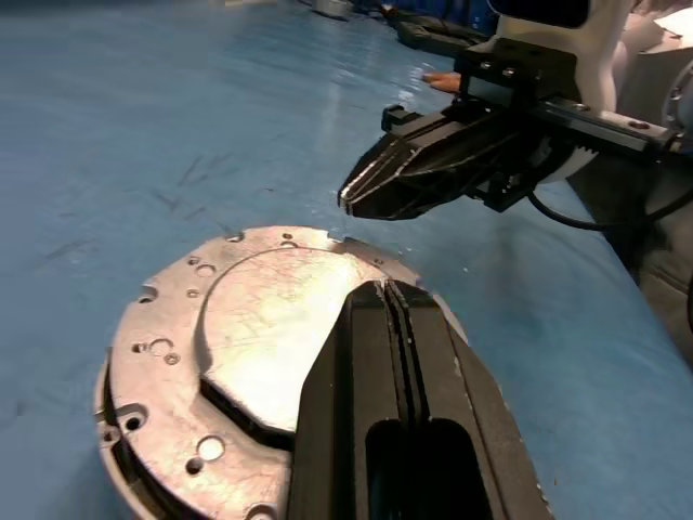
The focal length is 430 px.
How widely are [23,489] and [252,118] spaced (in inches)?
11.86

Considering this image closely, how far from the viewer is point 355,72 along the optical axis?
1.871 ft

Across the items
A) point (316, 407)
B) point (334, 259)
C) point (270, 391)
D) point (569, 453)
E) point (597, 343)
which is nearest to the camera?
point (316, 407)

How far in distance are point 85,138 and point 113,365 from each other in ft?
0.75

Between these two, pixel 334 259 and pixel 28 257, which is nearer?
pixel 334 259

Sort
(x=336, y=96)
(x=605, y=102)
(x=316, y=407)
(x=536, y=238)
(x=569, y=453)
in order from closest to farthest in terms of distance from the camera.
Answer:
(x=316, y=407)
(x=569, y=453)
(x=605, y=102)
(x=536, y=238)
(x=336, y=96)

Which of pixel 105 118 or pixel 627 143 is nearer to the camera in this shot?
pixel 627 143

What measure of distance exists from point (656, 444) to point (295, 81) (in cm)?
44.2

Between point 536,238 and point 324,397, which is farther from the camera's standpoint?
point 536,238

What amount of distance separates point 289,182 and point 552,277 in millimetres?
170

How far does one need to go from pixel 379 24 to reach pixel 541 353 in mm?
1069

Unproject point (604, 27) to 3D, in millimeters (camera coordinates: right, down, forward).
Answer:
(97, -89, 159)

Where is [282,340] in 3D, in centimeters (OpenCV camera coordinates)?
(-1.5, 1.8, 9.9)

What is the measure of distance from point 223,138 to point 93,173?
0.10 metres

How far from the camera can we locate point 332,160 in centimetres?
31.2

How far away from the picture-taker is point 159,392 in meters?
0.09

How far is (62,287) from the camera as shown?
161mm

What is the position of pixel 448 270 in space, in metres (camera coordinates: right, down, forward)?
(0.055, 0.004, 0.231)

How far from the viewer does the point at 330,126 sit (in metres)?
0.37

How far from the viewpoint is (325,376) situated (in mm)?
71

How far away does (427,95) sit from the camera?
1.780 ft

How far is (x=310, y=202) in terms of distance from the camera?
254 millimetres

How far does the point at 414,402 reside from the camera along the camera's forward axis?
0.06 meters
